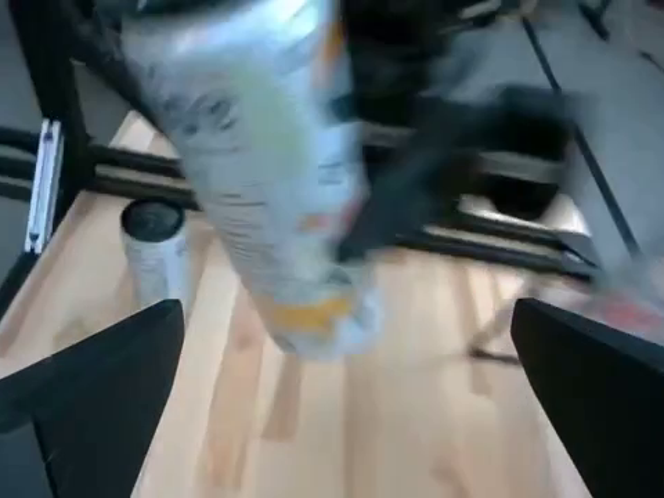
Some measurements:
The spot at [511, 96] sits 17.7 cm from the camera.
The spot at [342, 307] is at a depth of 18.3 cm.
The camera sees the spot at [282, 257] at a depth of 15.7 cm.
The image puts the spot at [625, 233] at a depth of 211.2 cm.
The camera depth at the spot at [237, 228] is 15.1 cm.
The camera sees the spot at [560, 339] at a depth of 9.1 cm.
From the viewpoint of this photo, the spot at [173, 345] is 10.0 cm away.
